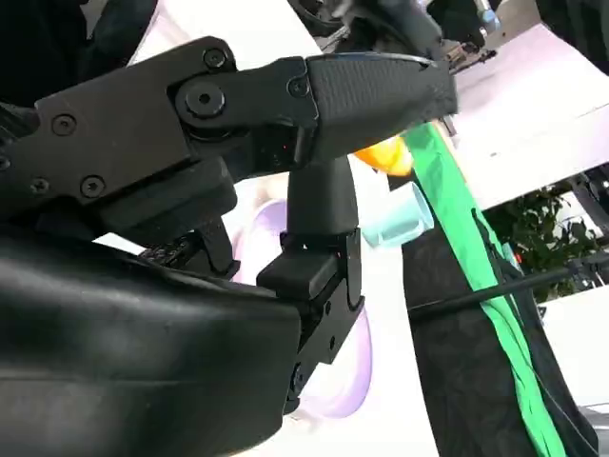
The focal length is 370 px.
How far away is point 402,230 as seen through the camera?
520 mm

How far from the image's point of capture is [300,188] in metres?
0.114

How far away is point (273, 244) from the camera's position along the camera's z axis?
1.170 feet

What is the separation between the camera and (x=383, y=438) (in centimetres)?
34.5

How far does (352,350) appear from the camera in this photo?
370 mm
